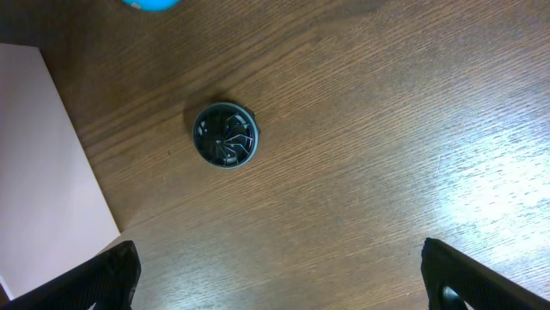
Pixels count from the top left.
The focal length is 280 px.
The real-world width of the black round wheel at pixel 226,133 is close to 5 cm.
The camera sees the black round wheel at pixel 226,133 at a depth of 22 cm.
